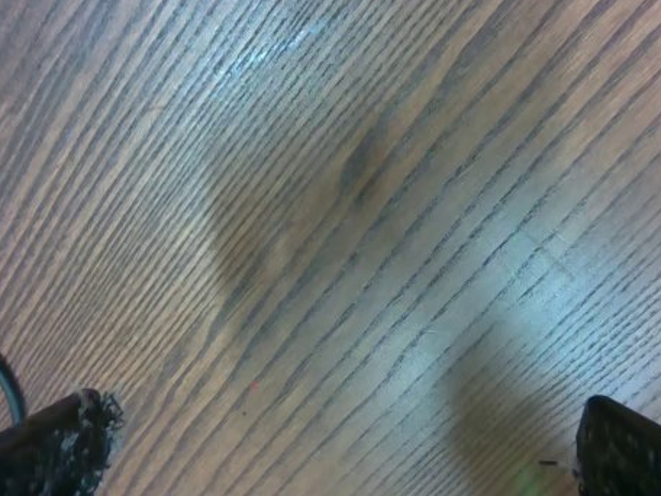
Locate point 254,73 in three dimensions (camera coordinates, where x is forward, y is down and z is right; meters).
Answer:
(0.158, -0.058, -0.025)

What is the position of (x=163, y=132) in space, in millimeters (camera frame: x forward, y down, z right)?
(165, -40, -58)

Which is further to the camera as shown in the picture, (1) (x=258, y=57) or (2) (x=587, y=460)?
(1) (x=258, y=57)

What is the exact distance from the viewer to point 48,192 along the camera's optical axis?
0.172 metres

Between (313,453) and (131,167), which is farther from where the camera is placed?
(313,453)

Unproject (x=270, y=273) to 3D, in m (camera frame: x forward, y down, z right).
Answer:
(0.180, 0.010, -0.022)

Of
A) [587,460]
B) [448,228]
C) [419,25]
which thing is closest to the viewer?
[587,460]

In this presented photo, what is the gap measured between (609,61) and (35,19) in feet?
0.619

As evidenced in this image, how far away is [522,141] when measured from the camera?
0.528 ft

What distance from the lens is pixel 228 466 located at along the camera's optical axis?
0.682 ft

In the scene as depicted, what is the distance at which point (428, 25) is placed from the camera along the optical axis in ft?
0.495

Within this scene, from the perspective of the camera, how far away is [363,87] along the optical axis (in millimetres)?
158

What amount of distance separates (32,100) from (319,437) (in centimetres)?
16.7

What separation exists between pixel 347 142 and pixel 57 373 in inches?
5.89

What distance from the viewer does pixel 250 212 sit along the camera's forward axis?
173 millimetres

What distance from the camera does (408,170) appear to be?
16.6 centimetres

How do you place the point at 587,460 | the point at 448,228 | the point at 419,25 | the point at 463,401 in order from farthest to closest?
the point at 463,401 > the point at 448,228 > the point at 419,25 > the point at 587,460

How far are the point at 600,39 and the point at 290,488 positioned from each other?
215 mm

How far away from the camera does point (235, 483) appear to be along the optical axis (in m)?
0.211

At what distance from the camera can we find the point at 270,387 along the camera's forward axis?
0.195m

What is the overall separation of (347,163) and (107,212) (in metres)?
0.089

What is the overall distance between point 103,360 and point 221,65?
0.124m

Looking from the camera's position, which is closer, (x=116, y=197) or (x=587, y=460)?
(x=587, y=460)
